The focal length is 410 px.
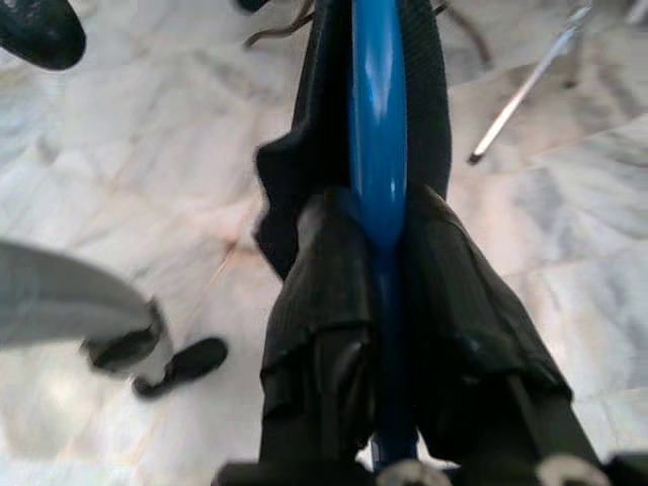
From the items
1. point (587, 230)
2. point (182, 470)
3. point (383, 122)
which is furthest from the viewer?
point (587, 230)

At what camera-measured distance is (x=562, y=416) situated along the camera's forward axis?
0.224 feet

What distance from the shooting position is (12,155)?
1121 millimetres

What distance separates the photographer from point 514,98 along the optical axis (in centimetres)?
95.6

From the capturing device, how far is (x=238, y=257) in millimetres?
975

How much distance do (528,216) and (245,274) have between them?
680 mm

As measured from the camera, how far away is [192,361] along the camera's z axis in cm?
80.8

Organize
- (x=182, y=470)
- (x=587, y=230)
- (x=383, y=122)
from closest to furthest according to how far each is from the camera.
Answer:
(x=383, y=122) → (x=182, y=470) → (x=587, y=230)

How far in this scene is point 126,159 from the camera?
1.110 metres

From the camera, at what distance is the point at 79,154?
1120 mm

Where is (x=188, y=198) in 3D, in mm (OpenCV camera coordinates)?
(-349, -100, 1051)

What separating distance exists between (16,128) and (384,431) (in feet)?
4.780

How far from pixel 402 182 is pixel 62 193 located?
121.7cm

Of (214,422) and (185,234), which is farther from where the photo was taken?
(185,234)

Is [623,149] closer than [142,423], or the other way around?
[142,423]

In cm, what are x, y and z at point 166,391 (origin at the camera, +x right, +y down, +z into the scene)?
(-31.7, 30.7, 81.8)

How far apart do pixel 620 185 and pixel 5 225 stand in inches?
60.22

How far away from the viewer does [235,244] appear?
3.249 feet

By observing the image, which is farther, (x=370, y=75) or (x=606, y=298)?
(x=606, y=298)

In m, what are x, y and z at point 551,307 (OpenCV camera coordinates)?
(0.486, 0.149, 0.877)

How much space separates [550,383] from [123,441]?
0.923 metres

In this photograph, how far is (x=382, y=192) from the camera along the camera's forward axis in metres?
0.069

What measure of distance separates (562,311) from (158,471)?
877 mm
